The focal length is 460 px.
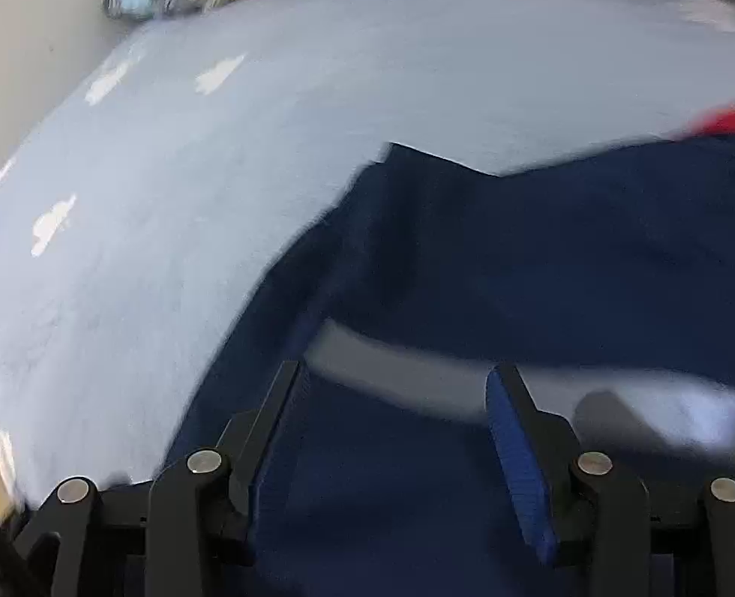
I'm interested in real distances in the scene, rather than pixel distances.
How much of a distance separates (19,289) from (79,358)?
0.16 m

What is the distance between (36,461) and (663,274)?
1.226 ft

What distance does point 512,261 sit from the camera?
208 mm

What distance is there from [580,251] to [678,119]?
150 mm

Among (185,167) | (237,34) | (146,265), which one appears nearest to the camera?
(146,265)

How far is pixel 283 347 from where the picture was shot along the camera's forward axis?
22.2 cm

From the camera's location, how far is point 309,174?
30.5 centimetres

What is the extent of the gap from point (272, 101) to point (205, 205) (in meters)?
0.14

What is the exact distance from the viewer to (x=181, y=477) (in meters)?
0.07

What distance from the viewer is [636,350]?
16.0 centimetres

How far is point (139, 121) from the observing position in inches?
19.22

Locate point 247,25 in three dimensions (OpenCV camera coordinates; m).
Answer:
(-0.191, -0.413, 0.602)

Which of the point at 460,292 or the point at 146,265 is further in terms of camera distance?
the point at 146,265

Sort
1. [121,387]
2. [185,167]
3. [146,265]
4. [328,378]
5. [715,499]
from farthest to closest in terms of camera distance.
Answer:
1. [185,167]
2. [146,265]
3. [121,387]
4. [328,378]
5. [715,499]

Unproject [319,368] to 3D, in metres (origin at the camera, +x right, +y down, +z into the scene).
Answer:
(-0.022, 0.032, 0.210)

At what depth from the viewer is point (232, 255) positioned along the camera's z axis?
28.1 centimetres

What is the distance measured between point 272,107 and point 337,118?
8.4 cm

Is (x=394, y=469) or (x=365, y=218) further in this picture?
(x=365, y=218)

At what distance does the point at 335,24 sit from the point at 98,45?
812 mm

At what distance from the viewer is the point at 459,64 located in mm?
339

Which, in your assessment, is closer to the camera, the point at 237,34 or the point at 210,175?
the point at 210,175

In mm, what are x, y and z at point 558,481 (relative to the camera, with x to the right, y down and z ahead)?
(32, 32, 70)

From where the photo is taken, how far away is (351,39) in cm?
43.1
